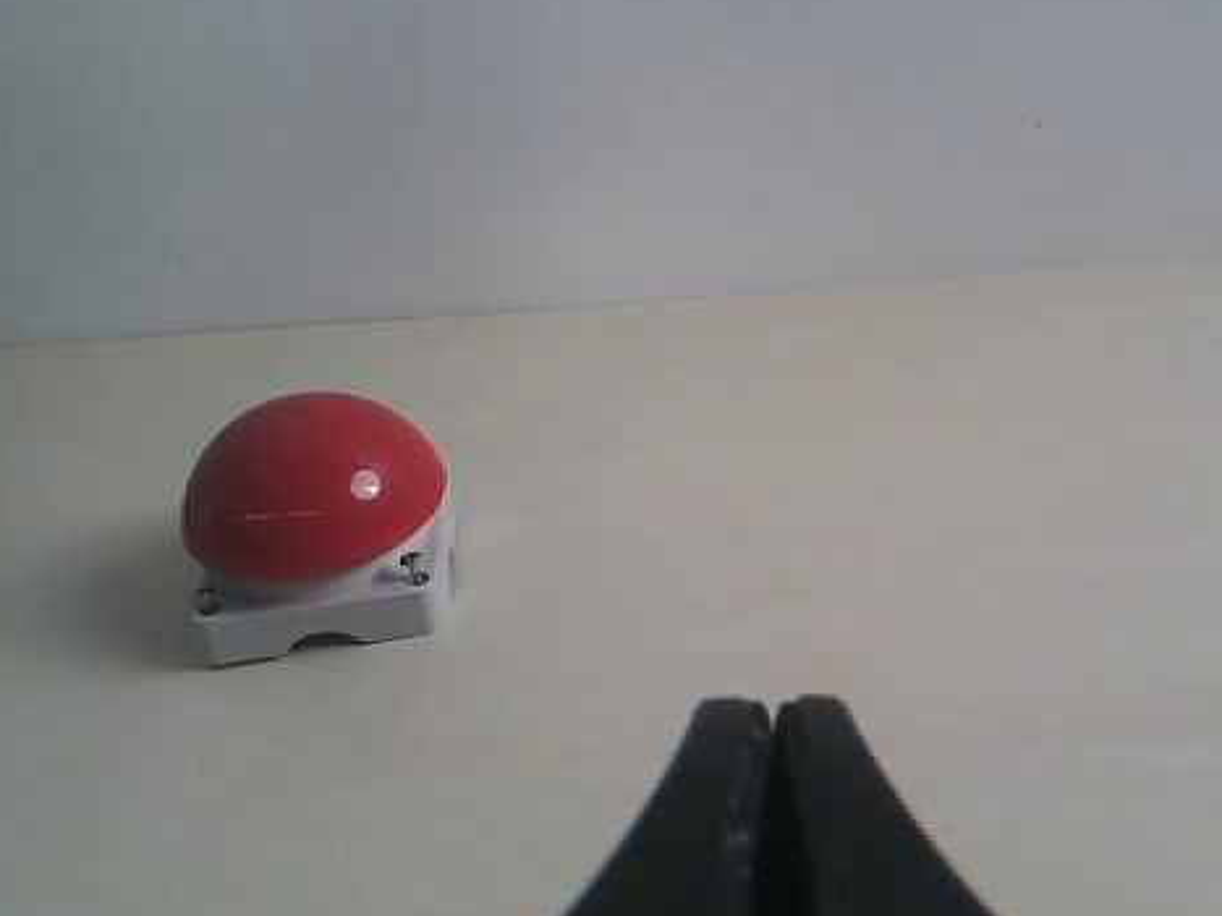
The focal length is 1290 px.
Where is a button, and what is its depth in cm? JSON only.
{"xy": [315, 493], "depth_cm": 43.6}
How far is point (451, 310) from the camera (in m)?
0.705
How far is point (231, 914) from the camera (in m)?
0.361
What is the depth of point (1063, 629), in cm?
42.8
